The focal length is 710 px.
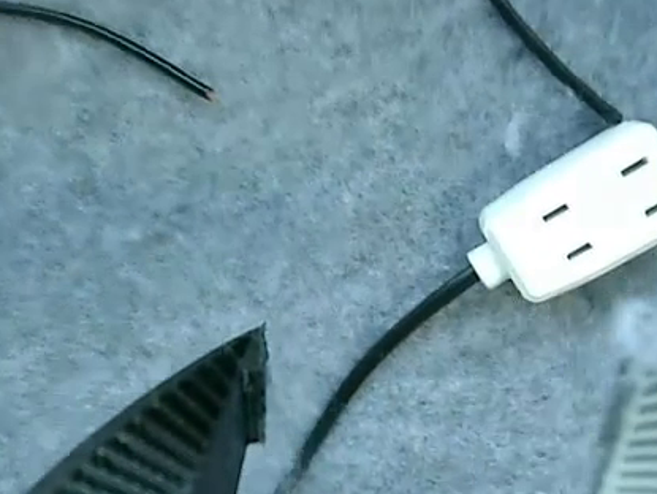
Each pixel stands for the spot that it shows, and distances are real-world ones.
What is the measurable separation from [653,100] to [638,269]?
4.7cm

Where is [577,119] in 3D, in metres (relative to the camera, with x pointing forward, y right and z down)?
(0.201, 0.068, -0.035)

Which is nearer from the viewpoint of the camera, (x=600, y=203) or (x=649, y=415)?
(x=649, y=415)

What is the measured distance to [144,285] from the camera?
229 millimetres

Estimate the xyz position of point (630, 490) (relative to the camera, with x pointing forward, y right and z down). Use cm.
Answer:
(8.9, 3.7, 3.0)

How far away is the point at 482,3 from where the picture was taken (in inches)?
7.80

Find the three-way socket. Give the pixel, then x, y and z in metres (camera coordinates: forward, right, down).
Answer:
(588, 209), at (0.185, 0.066, -0.009)

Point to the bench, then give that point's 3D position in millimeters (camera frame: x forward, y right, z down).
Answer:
(30, 190), at (229, -97, -18)

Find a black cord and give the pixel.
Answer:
(347, 396)

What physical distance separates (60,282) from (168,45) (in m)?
0.085

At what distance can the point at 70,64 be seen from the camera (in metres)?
0.218

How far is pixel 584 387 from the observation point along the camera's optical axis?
0.214 m

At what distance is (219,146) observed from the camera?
0.711ft

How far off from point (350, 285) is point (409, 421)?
4.7 centimetres

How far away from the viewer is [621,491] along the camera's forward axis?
0.294ft

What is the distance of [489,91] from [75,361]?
0.158m

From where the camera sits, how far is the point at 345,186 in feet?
0.700

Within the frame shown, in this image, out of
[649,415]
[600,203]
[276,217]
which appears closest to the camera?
[649,415]

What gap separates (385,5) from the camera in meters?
0.202
